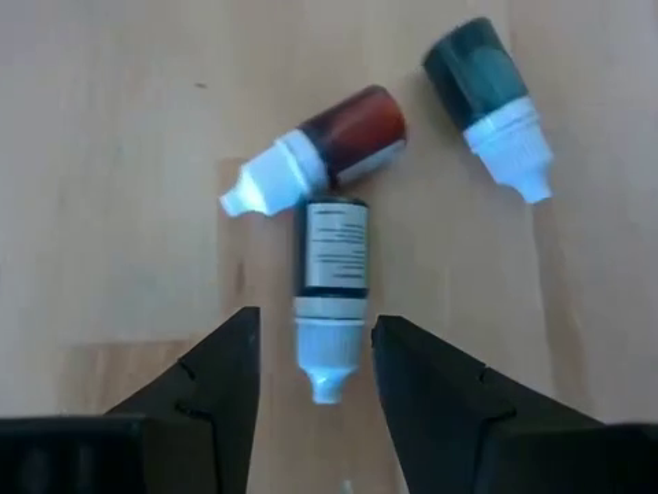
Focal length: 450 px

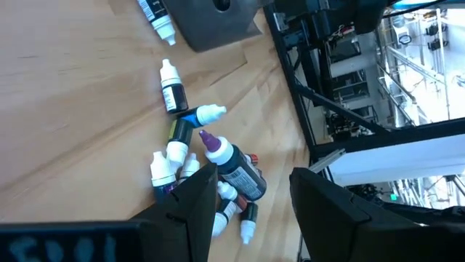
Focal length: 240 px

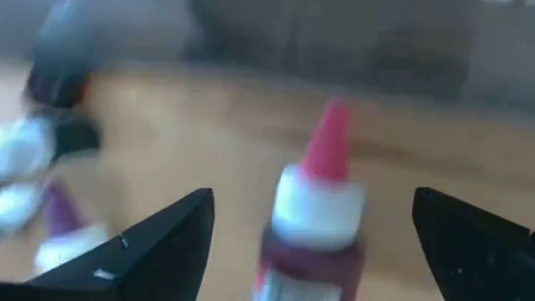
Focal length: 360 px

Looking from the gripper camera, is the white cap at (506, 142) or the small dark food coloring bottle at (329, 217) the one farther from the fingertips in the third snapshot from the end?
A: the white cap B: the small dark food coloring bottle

A

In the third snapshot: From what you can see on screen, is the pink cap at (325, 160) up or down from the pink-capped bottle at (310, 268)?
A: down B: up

B

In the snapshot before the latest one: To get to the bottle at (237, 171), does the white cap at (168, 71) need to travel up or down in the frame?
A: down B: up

A

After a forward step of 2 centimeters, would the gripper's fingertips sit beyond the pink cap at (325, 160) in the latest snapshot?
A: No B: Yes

B

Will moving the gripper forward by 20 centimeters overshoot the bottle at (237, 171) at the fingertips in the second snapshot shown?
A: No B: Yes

B

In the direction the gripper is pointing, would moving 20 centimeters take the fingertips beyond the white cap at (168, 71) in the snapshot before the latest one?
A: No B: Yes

B

